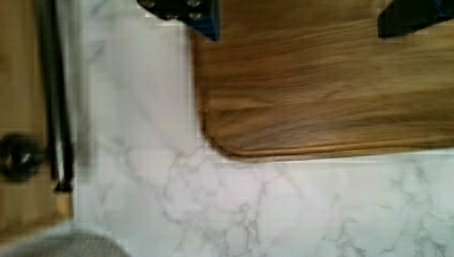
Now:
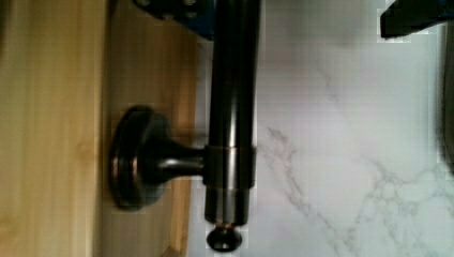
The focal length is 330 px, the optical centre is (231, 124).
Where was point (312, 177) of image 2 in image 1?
[140, 161]
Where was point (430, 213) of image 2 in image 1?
[204, 170]
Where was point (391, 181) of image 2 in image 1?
[182, 156]
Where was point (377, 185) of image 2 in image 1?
[175, 160]
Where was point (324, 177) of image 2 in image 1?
[147, 160]
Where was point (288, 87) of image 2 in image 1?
[120, 112]
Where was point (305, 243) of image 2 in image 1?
[141, 201]
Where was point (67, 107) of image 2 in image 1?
out of view
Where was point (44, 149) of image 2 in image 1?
out of view
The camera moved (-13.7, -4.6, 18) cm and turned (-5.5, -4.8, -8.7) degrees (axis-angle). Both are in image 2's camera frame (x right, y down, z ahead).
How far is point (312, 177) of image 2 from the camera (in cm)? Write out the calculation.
Same point in image 1: (140, 161)
Lens distortion: small
Without the rotation = (140, 161) rotated by (5.5, 4.8, 8.7) degrees = (167, 117)
Disparity in x = 167 - 312 = -145 px
Pixels from centre = 167 - 231 = -64 px
Depth = (focal length * move right - pixels from centre * move ahead) / disparity = (330 * (-13.7) - (-64) * 18) / (-145) = (-4521 - (-1152)) / (-145) = -3369 / (-145) = 23.2 cm
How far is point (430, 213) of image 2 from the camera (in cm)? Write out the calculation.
Same point in image 1: (204, 170)
Lens distortion: small
Without the rotation = (204, 170) rotated by (5.5, 4.8, 8.7) degrees = (228, 136)
Disparity in x = 228 - 430 = -202 px
Pixels from centre = 228 - 231 = -3 px
Depth = (focal length * move right - pixels from centre * move ahead) / disparity = (330 * (-13.7) - (-3) * 18) / (-202) = (-4521 - (-54)) / (-202) = -4467 / (-202) = 22.1 cm
